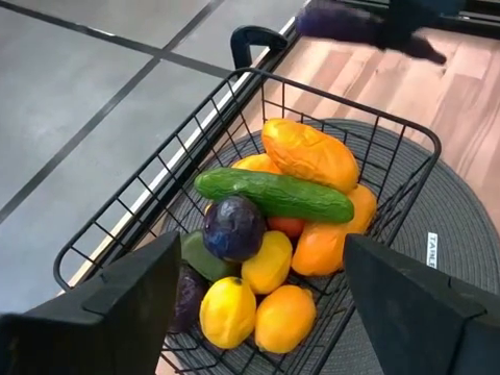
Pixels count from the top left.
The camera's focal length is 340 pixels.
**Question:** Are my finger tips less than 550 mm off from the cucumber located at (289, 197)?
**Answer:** Yes

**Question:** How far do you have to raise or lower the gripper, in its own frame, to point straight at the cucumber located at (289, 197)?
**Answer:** Down by 62 mm

